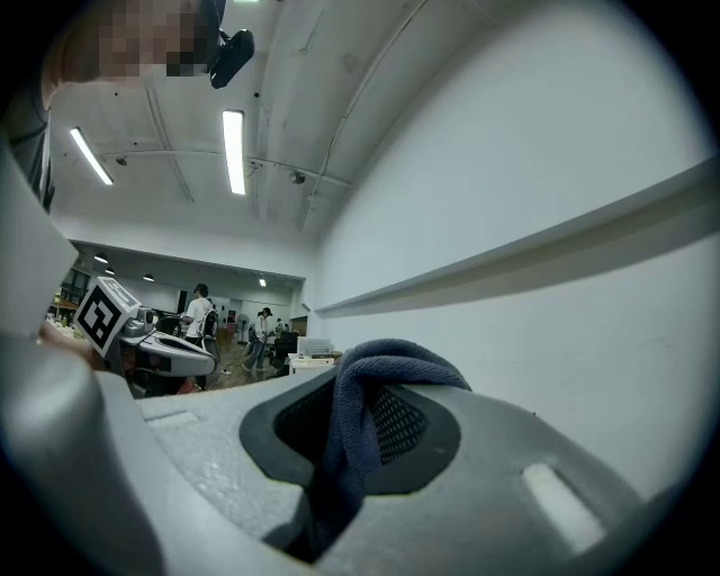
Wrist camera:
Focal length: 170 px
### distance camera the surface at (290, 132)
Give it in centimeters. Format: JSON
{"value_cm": 153.8}

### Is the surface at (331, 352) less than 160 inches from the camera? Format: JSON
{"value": true}

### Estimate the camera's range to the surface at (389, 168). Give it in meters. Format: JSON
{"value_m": 1.289}

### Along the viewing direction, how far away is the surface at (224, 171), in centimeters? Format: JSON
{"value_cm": 191.7}

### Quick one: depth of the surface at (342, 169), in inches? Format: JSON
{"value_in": 76.4}

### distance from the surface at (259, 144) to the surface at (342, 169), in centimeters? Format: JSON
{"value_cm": 109.3}

